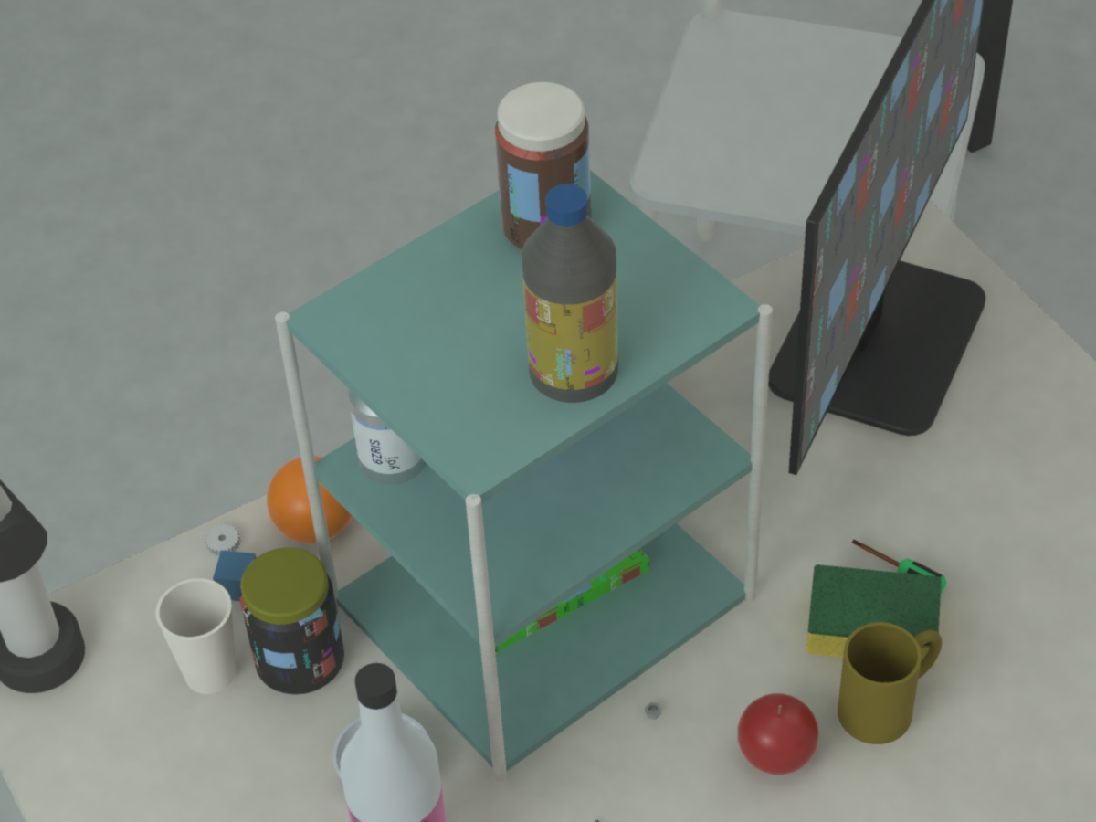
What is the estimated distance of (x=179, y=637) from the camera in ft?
6.363

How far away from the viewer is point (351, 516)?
210.6cm

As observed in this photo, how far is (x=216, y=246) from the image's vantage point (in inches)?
146.01

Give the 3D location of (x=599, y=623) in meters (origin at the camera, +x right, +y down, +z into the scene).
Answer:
(0.047, 0.192, 2.040)

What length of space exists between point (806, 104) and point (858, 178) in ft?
4.297

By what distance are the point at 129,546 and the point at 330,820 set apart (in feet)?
4.754

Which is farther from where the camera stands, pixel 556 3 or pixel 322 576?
pixel 556 3

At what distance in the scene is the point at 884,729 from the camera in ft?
6.365

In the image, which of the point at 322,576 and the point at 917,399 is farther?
the point at 917,399

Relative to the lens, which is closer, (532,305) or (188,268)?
(532,305)

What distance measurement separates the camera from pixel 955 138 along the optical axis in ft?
7.610

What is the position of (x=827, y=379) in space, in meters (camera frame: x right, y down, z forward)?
(0.254, -0.029, 2.050)

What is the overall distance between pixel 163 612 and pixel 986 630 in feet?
2.412

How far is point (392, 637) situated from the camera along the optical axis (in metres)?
2.038

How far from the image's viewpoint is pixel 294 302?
11.868 feet

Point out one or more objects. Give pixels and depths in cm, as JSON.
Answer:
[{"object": "gear", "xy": [219, 535], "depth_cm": 212.6}, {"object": "jar", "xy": [291, 621], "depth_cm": 193.0}]

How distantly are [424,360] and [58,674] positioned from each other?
0.508m

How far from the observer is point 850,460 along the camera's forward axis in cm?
216.8
